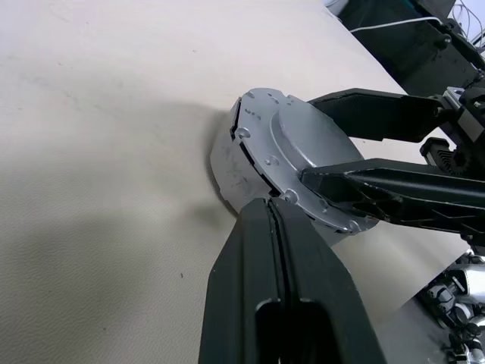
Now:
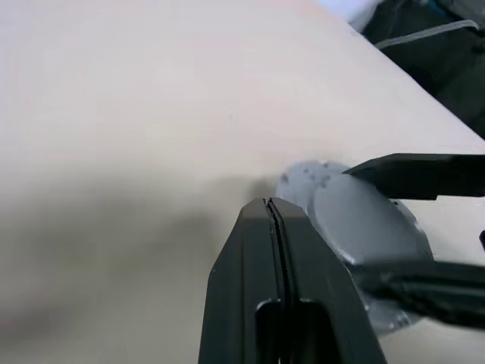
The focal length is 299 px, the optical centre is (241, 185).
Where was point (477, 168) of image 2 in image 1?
[428, 108]
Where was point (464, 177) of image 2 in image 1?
[417, 116]
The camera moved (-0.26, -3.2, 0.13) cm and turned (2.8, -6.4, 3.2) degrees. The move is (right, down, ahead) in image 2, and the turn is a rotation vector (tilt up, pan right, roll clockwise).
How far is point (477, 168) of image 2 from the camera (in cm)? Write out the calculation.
In image 1: (428, 108)
Lens distortion: too large to triangulate
Depth by eye ~ 14.7 cm
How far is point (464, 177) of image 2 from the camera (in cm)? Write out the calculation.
In image 1: (417, 116)
Lens distortion: too large to triangulate
Depth by eye ~ 15.1 cm
